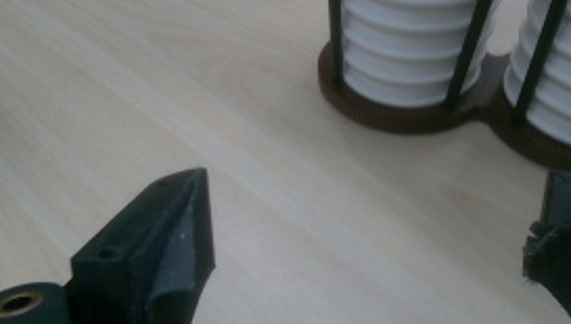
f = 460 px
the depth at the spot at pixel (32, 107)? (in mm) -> Approximately 301 millimetres.
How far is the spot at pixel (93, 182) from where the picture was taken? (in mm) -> Approximately 252 millimetres.
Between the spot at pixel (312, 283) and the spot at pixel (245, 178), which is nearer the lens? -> The spot at pixel (312, 283).
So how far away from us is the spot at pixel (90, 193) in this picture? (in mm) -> Approximately 247 millimetres.
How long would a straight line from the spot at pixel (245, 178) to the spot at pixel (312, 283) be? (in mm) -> Approximately 71 millimetres.
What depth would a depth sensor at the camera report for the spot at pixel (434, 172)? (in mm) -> Approximately 231 millimetres.
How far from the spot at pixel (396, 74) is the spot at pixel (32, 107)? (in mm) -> Approximately 226 millimetres.
